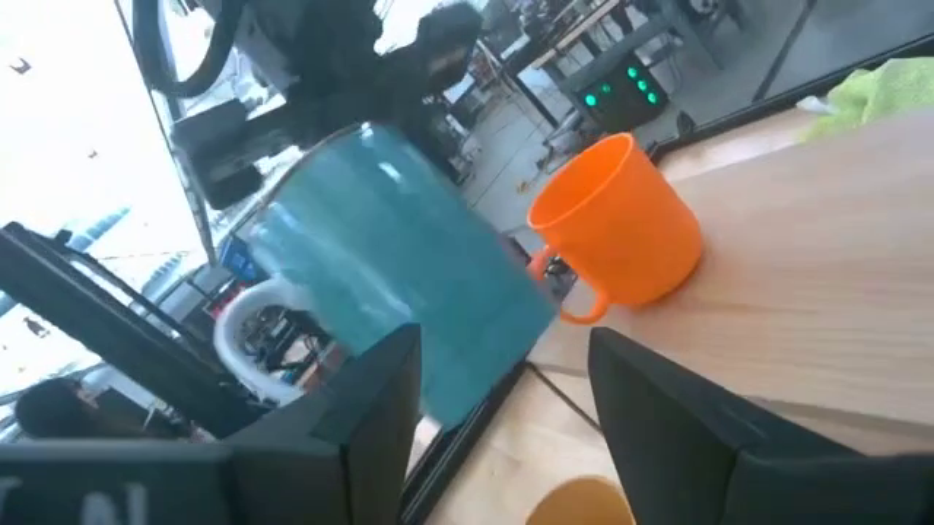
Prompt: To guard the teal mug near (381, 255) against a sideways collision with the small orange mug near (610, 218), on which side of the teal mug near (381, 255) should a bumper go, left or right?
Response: right

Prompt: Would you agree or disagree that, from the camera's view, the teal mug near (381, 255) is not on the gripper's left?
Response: disagree

